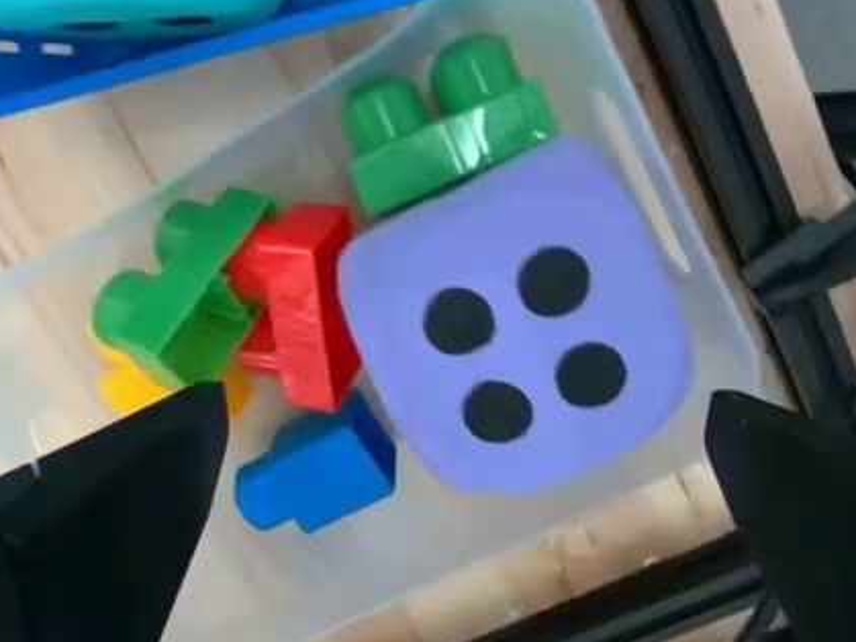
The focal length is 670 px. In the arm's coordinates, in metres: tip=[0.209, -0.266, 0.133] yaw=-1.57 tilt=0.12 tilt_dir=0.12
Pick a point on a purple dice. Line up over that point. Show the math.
Purple dice: pixel (509, 295)
Spot straight below the gripper: (454, 319)
Gap right in the picture ≈ 0.013 m
Gap up in the picture ≈ 0.006 m
Picture right, in the arm's axes = (cos(yaw), sin(yaw)) = (cos(-1.57), sin(-1.57)) = (0.001, -1.000)
Picture up, in the arm's axes = (-sin(yaw), cos(yaw)) = (1.000, 0.001)
Move = gap right × picture right + gap up × picture up = 0.013 × (0.001, -1.000) + 0.006 × (1.000, 0.001) = (0.006, -0.013) m
Goal = tip + move = (0.209, -0.266) + (0.006, -0.013) = (0.215, -0.279) m
Length of the move = √(0.006² + (-0.013)²) = 0.014 m
Lined up to begin with (within 0.02 m)? 0.014 < 0.02, so yes
